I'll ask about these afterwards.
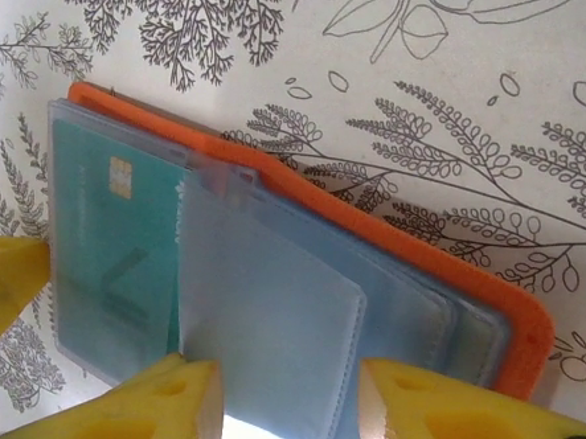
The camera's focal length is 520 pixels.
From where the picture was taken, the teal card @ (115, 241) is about 15.0cm away.
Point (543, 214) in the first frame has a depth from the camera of 9.5cm.
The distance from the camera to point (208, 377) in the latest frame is 8.3cm.
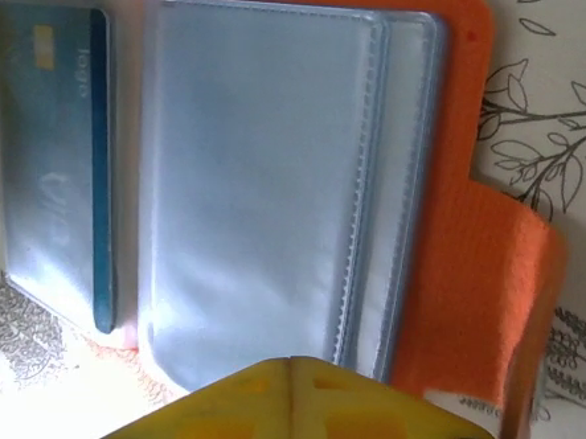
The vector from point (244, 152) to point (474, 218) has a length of 4.6cm.
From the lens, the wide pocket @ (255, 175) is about 10.4cm away.
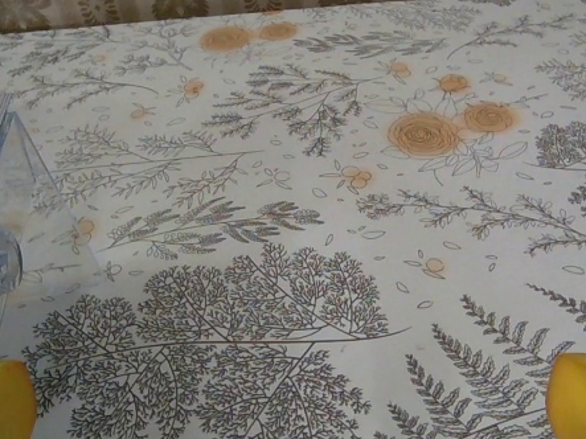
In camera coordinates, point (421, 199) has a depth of 26.2cm.
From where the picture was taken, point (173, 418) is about 19.7cm away.
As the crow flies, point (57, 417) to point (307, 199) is 14.7cm.
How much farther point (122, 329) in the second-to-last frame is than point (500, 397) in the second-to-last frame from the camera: 5.2cm.
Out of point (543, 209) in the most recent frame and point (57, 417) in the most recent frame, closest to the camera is point (57, 417) in the most recent frame.
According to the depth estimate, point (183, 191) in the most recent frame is 27.9cm from the camera.
